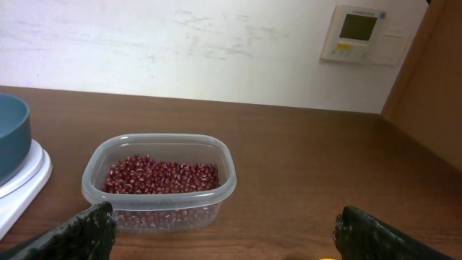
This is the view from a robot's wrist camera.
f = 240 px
Query: need to line the fingers up with the blue bowl at x=13, y=150, which way, left or right? Answer in JSON.
Result: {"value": "left"}
Query: Question for the scene: gripper goes 30 cm ahead in its facing direction — is the blue bowl at x=13, y=150 still beyond it? Answer in JSON.
Result: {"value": false}
